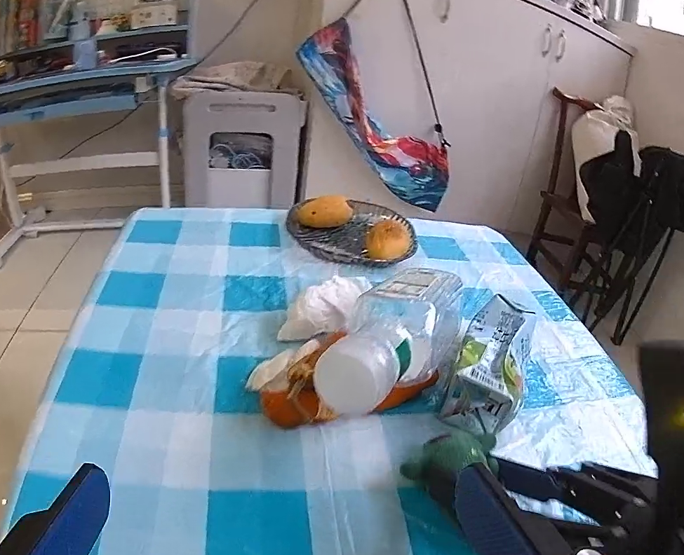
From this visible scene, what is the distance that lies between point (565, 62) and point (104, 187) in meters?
1.755

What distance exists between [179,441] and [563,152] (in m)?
1.614

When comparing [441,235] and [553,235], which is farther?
[553,235]

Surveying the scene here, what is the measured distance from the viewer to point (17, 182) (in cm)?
128.9

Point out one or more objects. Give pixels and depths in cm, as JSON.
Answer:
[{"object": "crumpled white tissue", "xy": [324, 305], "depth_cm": 32.8}, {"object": "white bin", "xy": [240, 146], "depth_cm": 128.2}, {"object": "green toy", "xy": [451, 452], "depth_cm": 22.5}, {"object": "dark dish", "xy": [349, 228], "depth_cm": 50.9}, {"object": "bottle", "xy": [389, 340], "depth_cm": 23.5}]

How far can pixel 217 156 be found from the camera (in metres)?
1.282

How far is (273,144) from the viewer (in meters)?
1.289

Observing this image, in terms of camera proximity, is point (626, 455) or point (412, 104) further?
point (412, 104)

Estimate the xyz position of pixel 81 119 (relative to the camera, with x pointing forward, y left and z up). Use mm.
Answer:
(1274, 893, 609)

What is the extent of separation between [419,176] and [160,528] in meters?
1.303

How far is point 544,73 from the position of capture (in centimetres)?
128.4

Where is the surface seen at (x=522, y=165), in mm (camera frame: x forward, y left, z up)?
(1464, -666, 426)

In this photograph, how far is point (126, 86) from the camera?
0.944 m

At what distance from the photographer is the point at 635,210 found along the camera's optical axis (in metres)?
1.032

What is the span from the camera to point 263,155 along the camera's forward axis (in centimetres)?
130.7

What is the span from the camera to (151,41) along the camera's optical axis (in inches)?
45.34

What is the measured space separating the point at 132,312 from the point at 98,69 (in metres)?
0.852

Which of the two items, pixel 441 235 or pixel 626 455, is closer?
pixel 626 455
